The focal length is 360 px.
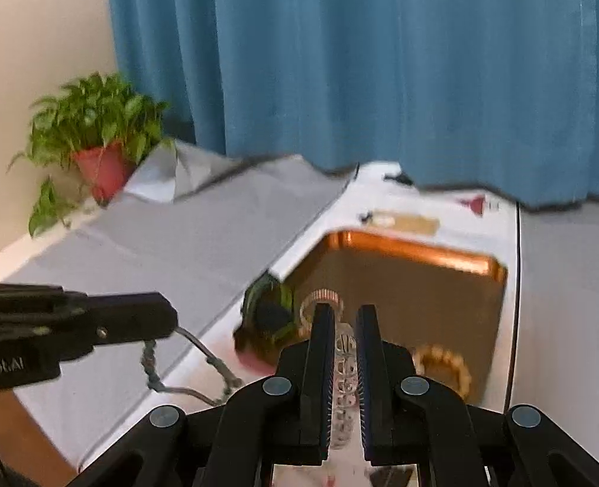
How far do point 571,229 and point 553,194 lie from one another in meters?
0.063

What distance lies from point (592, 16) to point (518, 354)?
470 mm

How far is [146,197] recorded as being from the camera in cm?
76.6

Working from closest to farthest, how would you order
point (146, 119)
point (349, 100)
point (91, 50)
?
point (349, 100)
point (146, 119)
point (91, 50)

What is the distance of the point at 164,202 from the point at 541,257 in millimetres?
710

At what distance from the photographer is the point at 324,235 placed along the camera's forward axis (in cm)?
51.2

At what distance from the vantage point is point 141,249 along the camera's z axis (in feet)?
1.928

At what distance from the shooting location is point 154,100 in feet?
2.680

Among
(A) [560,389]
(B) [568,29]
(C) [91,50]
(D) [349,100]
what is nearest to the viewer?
(A) [560,389]

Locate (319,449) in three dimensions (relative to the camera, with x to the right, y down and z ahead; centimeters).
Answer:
(0.3, 4.4, 7.0)

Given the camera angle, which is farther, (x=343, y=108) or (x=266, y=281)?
(x=343, y=108)

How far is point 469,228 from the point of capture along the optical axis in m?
0.509

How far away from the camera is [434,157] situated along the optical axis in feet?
1.868

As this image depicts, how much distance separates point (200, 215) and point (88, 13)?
69.1 cm

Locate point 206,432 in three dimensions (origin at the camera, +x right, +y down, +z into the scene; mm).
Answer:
(-22, 43, 73)

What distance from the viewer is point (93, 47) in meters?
0.775

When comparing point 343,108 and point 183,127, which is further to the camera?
point 183,127

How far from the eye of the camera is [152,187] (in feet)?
2.527

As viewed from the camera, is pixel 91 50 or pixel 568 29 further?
pixel 91 50

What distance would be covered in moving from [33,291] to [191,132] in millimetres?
765

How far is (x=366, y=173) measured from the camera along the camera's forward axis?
72.9 cm

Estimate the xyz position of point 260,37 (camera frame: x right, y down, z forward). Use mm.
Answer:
(-91, -420, 664)

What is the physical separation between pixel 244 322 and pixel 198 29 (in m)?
0.652
